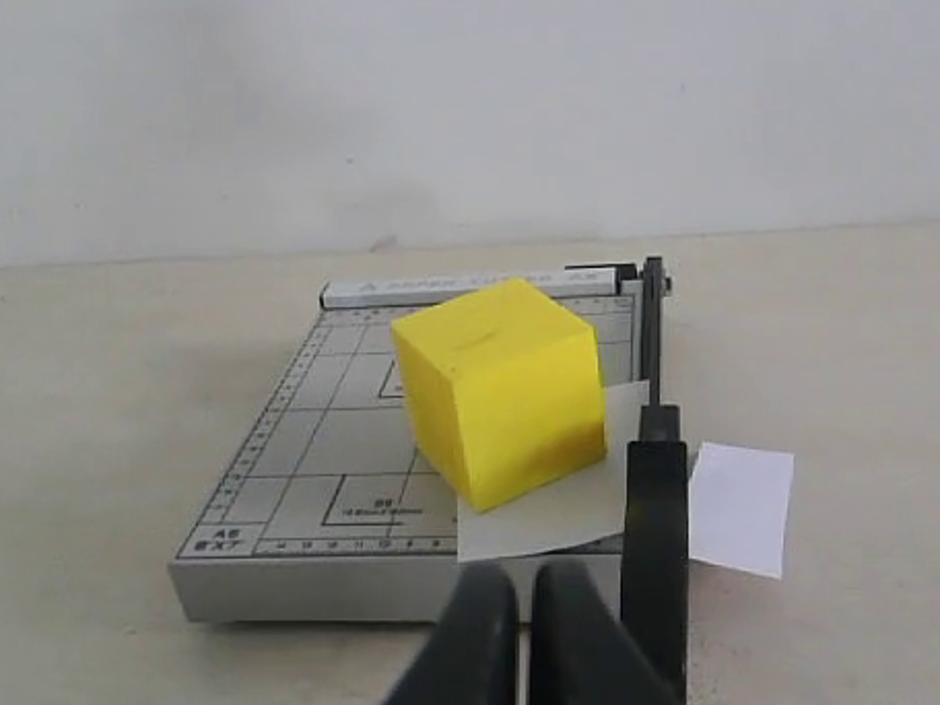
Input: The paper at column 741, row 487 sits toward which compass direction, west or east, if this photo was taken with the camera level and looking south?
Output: west
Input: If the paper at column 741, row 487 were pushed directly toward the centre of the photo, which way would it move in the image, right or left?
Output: left
